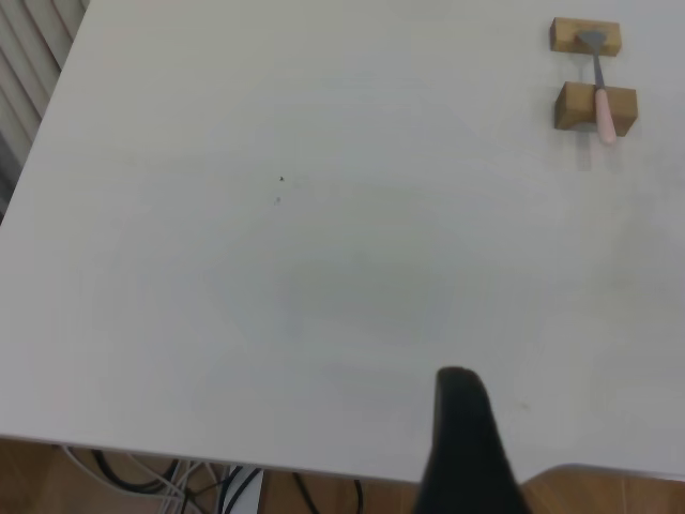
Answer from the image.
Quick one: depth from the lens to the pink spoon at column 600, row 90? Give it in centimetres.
Approximately 55.7 cm.

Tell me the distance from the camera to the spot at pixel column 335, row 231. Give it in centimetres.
Approximately 53.0 cm.

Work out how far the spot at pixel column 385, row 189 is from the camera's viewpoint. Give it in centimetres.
Approximately 54.9 cm.

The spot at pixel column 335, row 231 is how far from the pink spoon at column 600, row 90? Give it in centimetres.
Approximately 25.5 cm.

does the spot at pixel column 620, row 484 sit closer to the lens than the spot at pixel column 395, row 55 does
No.

